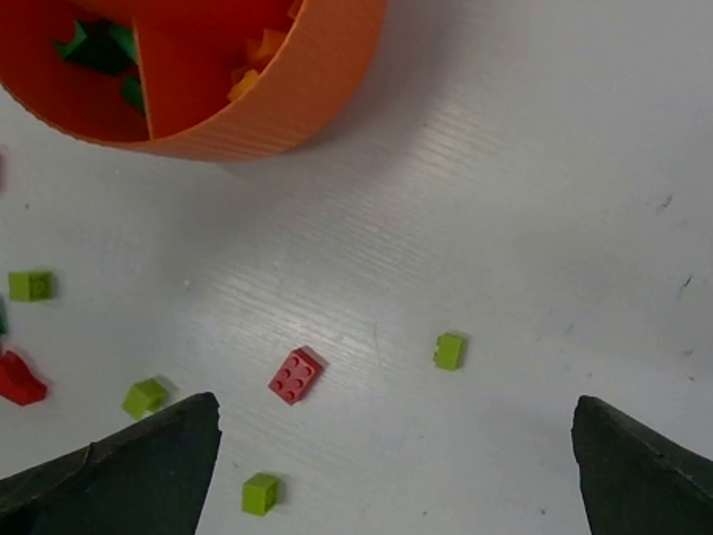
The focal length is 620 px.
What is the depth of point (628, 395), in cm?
27.9
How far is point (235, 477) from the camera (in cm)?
33.6
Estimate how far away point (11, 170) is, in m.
0.340
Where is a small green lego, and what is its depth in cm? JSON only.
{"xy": [262, 491], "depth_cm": 31.7}
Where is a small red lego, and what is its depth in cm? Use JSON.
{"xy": [293, 381], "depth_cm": 30.9}
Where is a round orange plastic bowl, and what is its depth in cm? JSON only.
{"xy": [194, 11], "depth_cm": 21.8}
